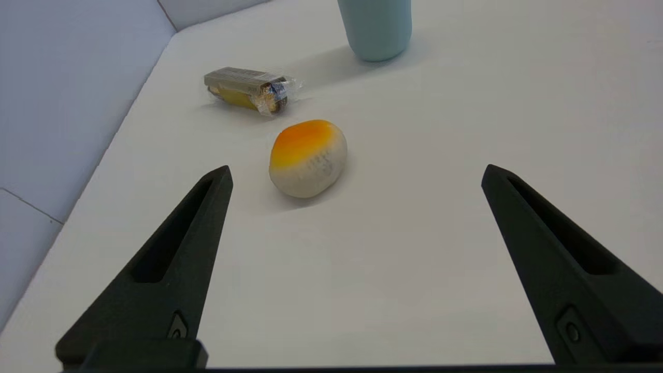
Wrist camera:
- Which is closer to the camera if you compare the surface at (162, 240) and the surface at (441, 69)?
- the surface at (162, 240)
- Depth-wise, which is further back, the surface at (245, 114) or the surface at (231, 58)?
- the surface at (231, 58)
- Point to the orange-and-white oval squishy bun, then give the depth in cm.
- (308, 157), 24 cm
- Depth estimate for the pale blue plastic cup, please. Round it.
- 32 cm
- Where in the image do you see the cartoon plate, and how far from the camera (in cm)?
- no cartoon plate in this image
